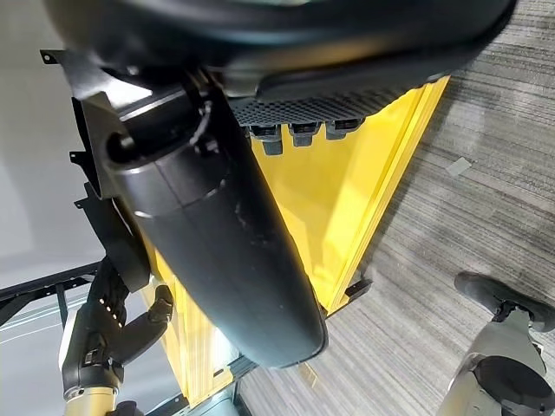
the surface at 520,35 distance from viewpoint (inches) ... 18
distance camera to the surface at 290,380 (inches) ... 55
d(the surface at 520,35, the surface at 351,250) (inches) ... 19
